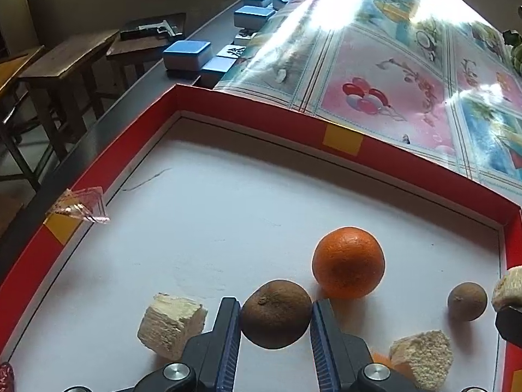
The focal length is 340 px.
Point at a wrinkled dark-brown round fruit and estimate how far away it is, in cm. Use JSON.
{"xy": [276, 312], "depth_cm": 11.2}
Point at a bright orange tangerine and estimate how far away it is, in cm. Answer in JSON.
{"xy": [347, 262], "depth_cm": 14.6}
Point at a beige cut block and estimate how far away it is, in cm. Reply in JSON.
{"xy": [172, 325], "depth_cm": 12.6}
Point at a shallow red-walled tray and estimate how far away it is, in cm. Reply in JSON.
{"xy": [514, 222], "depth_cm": 18.8}
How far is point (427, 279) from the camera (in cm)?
18.0
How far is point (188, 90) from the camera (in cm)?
21.7
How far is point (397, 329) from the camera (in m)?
0.16
